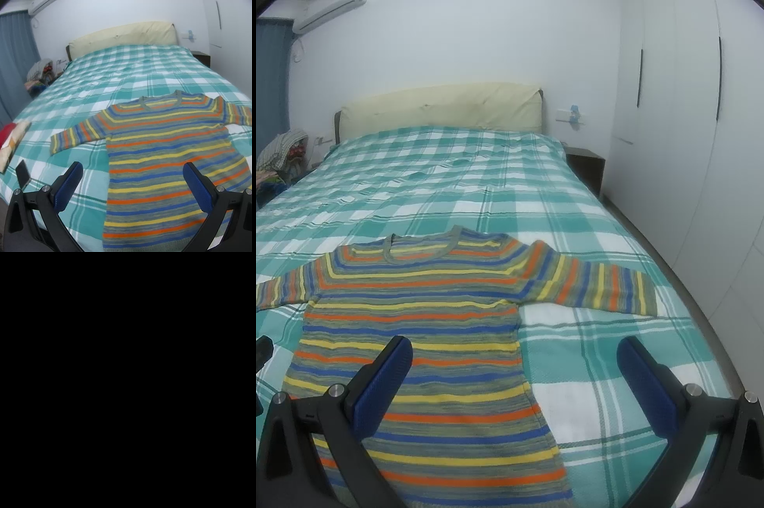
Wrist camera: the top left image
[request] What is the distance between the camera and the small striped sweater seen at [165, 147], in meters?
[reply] 0.296 meters.
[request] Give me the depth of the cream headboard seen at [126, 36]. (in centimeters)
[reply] 129.7 centimeters.
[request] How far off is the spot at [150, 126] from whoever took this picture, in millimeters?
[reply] 364 millimeters.
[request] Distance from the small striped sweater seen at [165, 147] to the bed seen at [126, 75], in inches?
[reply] 25.7 inches.
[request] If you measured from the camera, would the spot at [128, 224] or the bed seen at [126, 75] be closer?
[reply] The spot at [128, 224].
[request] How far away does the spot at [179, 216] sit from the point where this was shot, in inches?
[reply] 6.4 inches.
